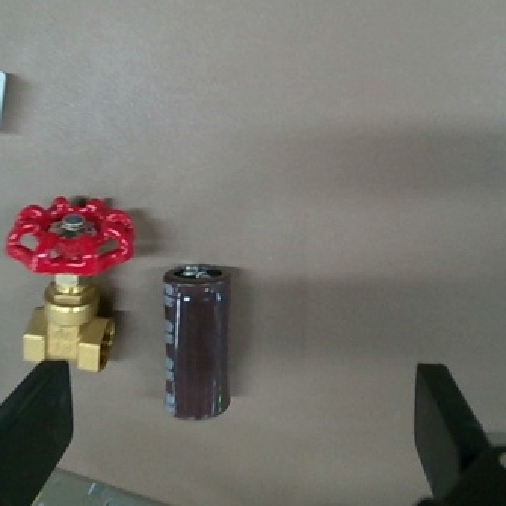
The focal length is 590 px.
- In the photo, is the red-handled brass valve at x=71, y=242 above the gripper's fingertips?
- Yes.
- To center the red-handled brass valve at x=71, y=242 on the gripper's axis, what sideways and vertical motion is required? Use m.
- 0.07 m left, then 0.03 m up.
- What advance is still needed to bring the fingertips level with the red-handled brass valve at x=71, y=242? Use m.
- 0.07 m.
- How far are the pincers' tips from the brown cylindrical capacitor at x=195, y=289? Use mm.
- 86 mm.
